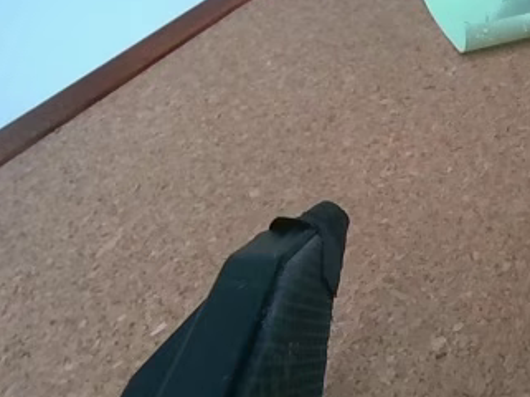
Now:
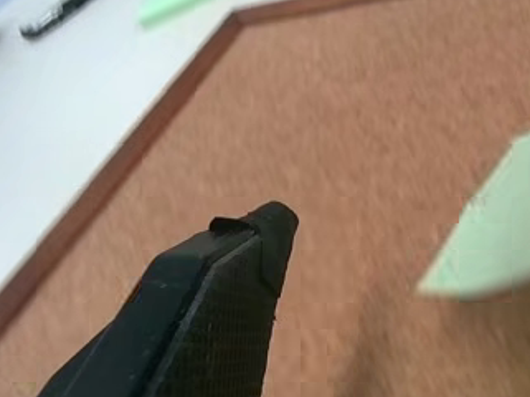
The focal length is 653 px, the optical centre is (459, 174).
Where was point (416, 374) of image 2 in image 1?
[402, 261]
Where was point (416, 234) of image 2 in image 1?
[435, 161]
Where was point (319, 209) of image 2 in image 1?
[364, 115]
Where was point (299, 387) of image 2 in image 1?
hidden
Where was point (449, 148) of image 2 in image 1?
[484, 105]
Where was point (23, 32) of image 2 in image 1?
out of view
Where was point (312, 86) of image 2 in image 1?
[387, 13]
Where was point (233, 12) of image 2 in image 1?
out of view
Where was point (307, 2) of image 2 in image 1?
out of view
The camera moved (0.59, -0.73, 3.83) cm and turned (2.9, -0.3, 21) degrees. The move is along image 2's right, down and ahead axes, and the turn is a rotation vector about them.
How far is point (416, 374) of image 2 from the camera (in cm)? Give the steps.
Same point in image 1: (402, 261)
Lens distortion: small
Corrected for the turn = (402, 261) rotated by (-2.9, 0.3, -21) degrees = (446, 308)
Shift in y = 308 - 374 = -66 px
Pixels from centre = 308 - 174 = 134 px
Depth = (focal length * move down - pixels from centre * move ahead) / shift = (653 * (-0.73) - 134 * 3.83) / (-66) = (-476.69 - 513.22) / (-66) = -989.91 / (-66) = 15.0 cm
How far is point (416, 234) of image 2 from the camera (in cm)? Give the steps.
Same point in image 1: (435, 161)
Lens distortion: small
Corrected for the turn = (435, 161) rotated by (-2.9, 0.3, -21) degrees = (441, 202)
Shift in y = 202 - 234 = -32 px
Pixels from centre = 202 - 174 = 28 px
Depth = (focal length * move down - pixels from centre * move ahead) / shift = (653 * (-0.73) - 28 * 3.83) / (-32) = (-476.69 - 107.24) / (-32) = -583.93 / (-32) = 18.2 cm
